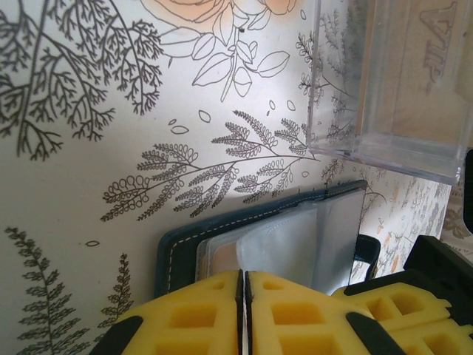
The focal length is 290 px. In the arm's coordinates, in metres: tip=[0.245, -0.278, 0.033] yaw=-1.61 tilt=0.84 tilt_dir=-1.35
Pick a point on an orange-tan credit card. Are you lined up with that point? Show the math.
Orange-tan credit card: at (221, 255)
Going straight down, the gripper lands at: (223, 271)
Gap right in the image ≈ 0.000 m
Gap up in the image ≈ 0.006 m
Image right, in the arm's axes = (cos(yaw), sin(yaw)) = (cos(-1.61), sin(-1.61)) = (-0.039, -0.999)
Image up, in the arm's axes = (-sin(yaw), cos(yaw)) = (0.999, -0.039)
Move = gap right × image right + gap up × image up = 0.000 × (-0.039, -0.999) + 0.006 × (0.999, -0.039) = (0.006, 0.000) m
New position = tip + move = (0.245, -0.278) + (0.006, 0.000) = (0.251, -0.278) m
Length of the move = √(0.006² + 0.000²) = 0.006 m
Lined up (within 0.02 m)? 0.006 < 0.02, so yes
